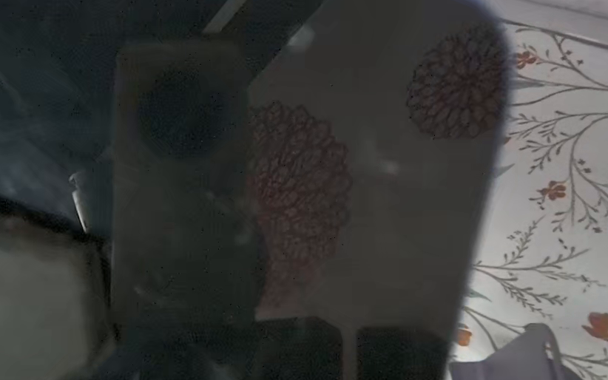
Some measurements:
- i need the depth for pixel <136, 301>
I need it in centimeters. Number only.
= 6.4
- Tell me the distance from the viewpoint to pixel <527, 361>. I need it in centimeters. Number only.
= 24.0
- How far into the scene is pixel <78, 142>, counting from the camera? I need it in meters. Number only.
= 0.060
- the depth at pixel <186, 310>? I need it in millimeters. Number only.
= 66
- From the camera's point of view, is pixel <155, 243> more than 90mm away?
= No
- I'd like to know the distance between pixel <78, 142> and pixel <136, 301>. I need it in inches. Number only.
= 0.8
